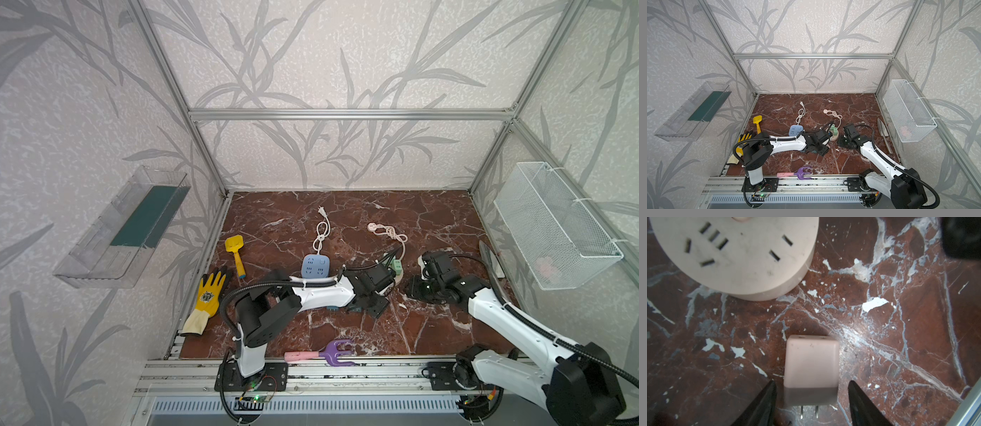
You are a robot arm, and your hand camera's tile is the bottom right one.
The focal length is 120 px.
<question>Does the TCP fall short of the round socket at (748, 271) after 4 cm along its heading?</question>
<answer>No</answer>
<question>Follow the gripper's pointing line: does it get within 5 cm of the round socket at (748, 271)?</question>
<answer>No</answer>
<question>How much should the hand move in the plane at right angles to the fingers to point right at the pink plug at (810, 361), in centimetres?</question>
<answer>Left: 0.1 cm; up: 2.5 cm</answer>
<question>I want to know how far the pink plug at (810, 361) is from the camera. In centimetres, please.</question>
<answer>8.5 cm</answer>
